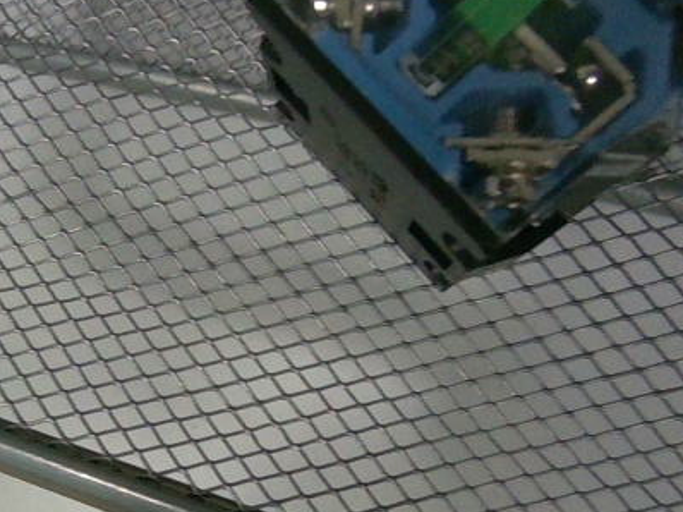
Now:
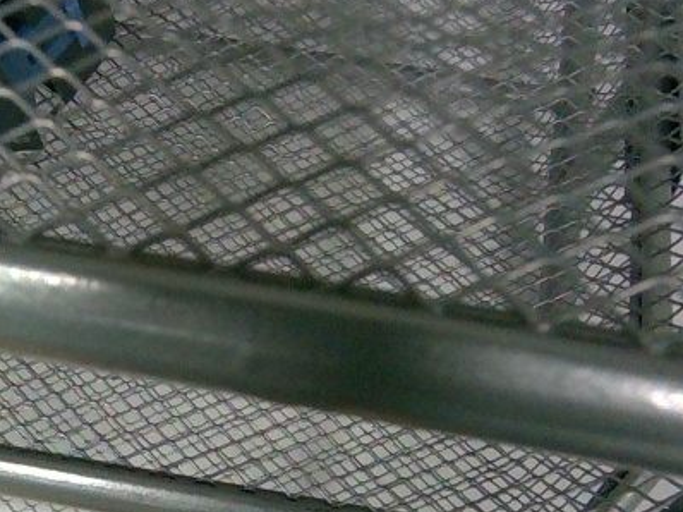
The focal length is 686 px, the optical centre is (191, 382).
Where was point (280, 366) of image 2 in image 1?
moved
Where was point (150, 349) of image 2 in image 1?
moved
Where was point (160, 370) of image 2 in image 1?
moved
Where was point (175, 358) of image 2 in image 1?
moved
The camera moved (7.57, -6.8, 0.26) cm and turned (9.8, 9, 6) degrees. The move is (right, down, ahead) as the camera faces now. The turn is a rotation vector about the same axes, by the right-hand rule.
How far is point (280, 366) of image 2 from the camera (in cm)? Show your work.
In image 1: it moved, so can't triangulate
Estimated depth ~ 7.4 cm
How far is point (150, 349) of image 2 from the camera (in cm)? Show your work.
In image 1: it moved, so can't triangulate
Estimated depth ~ 7.5 cm
